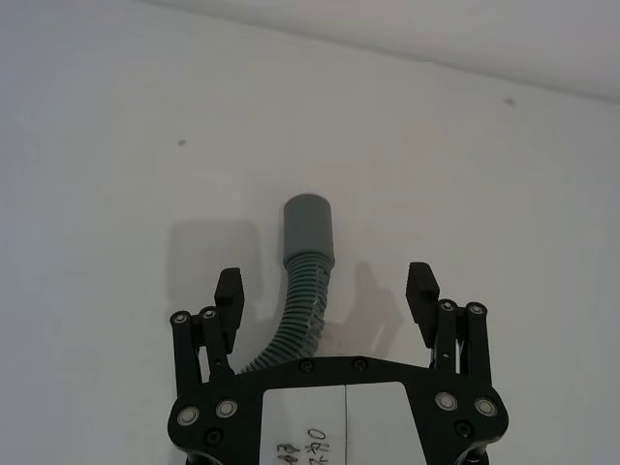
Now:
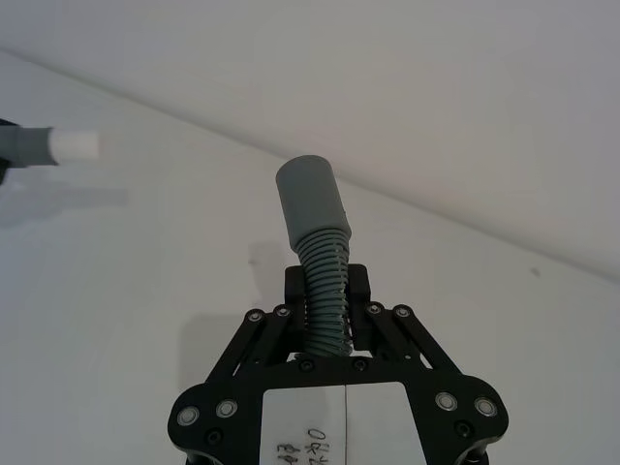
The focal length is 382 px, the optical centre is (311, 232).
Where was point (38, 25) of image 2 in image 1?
out of view
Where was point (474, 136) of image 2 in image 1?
out of view
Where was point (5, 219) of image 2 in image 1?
out of view
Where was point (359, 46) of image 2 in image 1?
out of view
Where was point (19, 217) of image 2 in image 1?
out of view
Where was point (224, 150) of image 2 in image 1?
[124, 13]
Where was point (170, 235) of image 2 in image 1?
[75, 126]
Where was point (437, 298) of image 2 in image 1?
[403, 145]
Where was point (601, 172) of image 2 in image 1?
out of view
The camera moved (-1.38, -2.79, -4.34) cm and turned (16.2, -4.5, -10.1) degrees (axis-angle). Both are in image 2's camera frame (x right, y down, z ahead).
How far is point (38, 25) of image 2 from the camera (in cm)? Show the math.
Same point in image 1: out of view, so can't triangulate
Estimated depth ~ 52.8 cm
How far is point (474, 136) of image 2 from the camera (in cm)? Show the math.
Same point in image 1: out of view, so can't triangulate
Estimated depth ~ 39.1 cm
